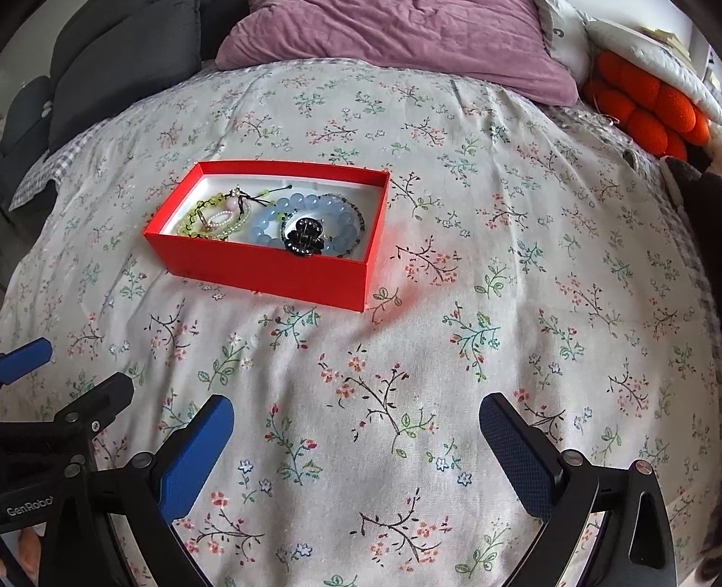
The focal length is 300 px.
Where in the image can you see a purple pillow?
[395, 28]

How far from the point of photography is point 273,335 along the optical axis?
19.9cm

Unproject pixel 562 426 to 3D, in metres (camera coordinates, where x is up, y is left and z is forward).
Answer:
(-0.089, -0.141, 0.154)

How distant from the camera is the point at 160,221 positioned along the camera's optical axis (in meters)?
0.199

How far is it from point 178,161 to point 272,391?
33.2 cm

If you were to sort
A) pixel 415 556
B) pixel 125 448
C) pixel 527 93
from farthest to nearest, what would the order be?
pixel 527 93 > pixel 125 448 > pixel 415 556

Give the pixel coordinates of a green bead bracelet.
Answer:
[192,217]

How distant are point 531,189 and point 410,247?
0.178 m

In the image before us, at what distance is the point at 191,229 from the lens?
21.0 cm

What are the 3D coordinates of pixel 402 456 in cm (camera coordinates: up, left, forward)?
(-9.6, -2.5, 15.4)

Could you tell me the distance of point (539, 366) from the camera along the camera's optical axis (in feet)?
0.602

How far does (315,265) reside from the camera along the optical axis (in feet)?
0.577

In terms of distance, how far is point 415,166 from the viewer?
29.3 cm

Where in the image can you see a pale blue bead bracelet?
(298,205)

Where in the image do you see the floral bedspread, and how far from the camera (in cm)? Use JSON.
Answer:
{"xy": [500, 287], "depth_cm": 22.1}

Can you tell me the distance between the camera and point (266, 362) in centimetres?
19.0

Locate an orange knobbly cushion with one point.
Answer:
(648, 105)

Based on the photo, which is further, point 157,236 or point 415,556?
point 157,236

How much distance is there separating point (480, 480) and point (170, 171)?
447 millimetres

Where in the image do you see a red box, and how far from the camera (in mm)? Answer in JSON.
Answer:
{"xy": [259, 268], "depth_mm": 190}

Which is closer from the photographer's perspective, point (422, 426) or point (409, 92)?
point (422, 426)

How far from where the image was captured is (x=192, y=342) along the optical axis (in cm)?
19.4

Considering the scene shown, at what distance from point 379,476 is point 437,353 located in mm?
88
